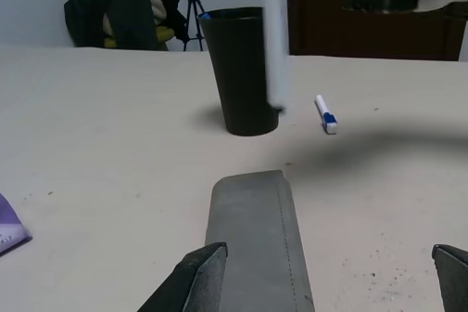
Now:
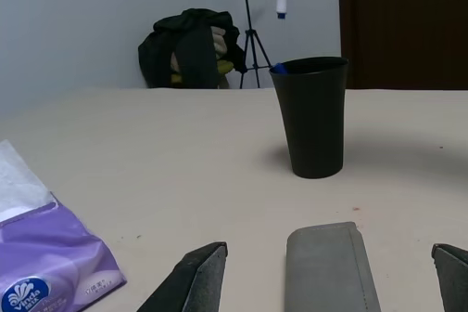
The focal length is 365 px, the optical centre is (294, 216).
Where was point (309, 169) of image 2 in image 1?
[241, 125]
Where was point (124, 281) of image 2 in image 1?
[29, 237]
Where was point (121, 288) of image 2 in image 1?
[25, 244]
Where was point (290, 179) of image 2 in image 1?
[223, 137]
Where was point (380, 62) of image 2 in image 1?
[327, 38]
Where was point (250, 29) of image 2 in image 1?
out of view
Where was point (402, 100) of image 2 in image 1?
[342, 66]
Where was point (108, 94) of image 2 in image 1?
[26, 51]
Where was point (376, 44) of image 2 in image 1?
[323, 19]
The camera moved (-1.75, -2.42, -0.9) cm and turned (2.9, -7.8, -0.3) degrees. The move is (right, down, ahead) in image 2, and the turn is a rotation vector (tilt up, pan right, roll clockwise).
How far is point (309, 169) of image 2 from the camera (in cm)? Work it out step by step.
In image 1: (241, 125)
Lens distortion: small
Without the rotation = (241, 125) rotated by (-2.9, 7.8, 0.3) degrees = (292, 145)
Disparity in y = 145 - 169 = -24 px
Pixels from centre = 145 - 216 = -71 px
Depth = (focal length × move down - pixels from centre × move ahead) / disparity = (365 × (-2.42) - (-71) × (-0.9)) / (-24) = (-883.3 - 63.9) / (-24) = -947.2 / (-24) = 39.5 cm
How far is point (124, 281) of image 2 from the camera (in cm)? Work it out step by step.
In image 1: (29, 237)
Lens distortion: small
Without the rotation = (29, 237) rotated by (-2.9, 7.8, 0.3) degrees = (97, 252)
Disparity in y = 252 - 281 = -29 px
Pixels from centre = 252 - 216 = 36 px
Depth = (focal length × move down - pixels from centre × move ahead) / disparity = (365 × (-2.42) - 36 × (-0.9)) / (-29) = (-883.3 - (-32.4)) / (-29) = -850.9 / (-29) = 29.3 cm
